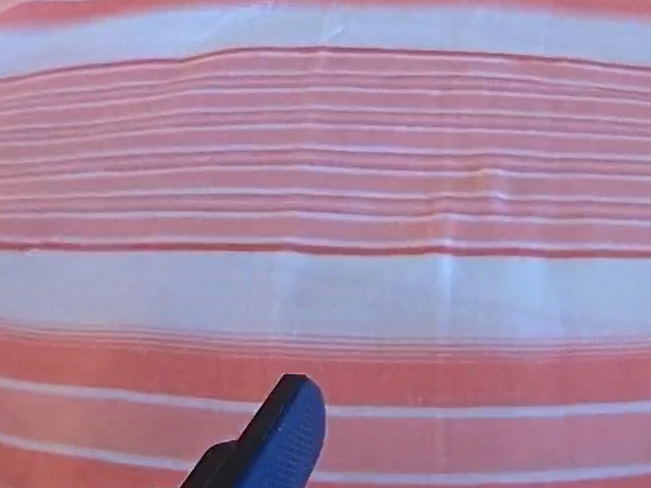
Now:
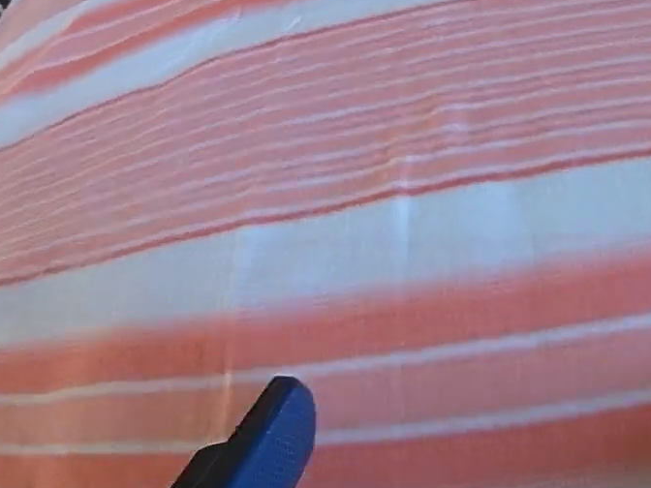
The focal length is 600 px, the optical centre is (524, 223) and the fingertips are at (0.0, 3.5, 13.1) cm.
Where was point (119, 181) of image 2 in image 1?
[133, 162]
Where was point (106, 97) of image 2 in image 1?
[117, 56]
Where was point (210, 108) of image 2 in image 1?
[242, 106]
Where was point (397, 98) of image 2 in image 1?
[443, 148]
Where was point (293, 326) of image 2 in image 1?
[335, 366]
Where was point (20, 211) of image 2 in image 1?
[9, 164]
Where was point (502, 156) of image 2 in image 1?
[540, 233]
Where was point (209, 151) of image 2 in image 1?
[241, 156]
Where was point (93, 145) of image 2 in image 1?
[101, 110]
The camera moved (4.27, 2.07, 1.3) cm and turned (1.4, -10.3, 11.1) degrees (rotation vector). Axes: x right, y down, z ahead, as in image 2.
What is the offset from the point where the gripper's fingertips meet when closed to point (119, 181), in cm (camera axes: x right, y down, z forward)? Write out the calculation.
Same point in image 1: (133, 162)
Lens distortion: too large to triangulate
Depth by eye ≈ 17.2 cm
Right of the camera ≈ -13.9 cm
Down from the camera ≈ -1.4 cm
Offset = (right, down, depth) − fingertips = (-13.9, -1.4, 17.2) − (0.0, 3.5, 13.1) = (-13.9, -4.9, 4.1) cm
Would closing now pinch that exact spot? no
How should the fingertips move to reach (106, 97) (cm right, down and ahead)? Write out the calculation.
Same point in image 1: (117, 56)
Lens distortion: too large to triangulate
Depth by eye ≈ 20.1 cm
Right of the camera ≈ -17.4 cm
Down from the camera ≈ -5.3 cm
Offset = (right, down, depth) − fingertips = (-17.4, -5.3, 20.1) − (0.0, 3.5, 13.1) = (-17.4, -8.8, 7.0) cm
Would closing now pinch that exact spot? no
